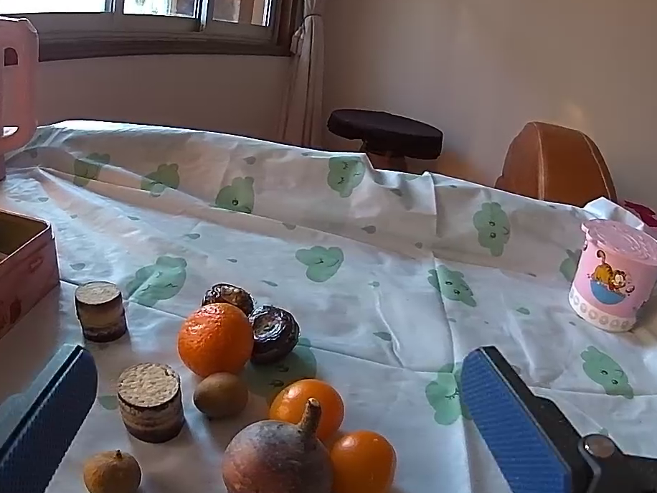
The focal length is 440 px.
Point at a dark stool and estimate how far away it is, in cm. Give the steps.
Position in the image: (384, 133)
Edges: (327, 127), (440, 155)
Apparent span = √((440 − 327)² + (155 − 127)²) = 116 px
Real span ≈ 58.5 cm
Depth = focal length × real span ÷ apparent span = 440 × 58.5 ÷ 116 = 221.9 cm
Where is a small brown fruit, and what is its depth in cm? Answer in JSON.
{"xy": [113, 476], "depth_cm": 15.9}
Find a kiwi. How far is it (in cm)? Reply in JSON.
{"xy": [221, 395], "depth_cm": 21.7}
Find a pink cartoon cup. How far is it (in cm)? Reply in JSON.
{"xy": [614, 284], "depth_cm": 31.8}
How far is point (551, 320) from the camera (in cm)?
34.2
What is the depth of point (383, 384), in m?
0.26
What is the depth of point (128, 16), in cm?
146.7
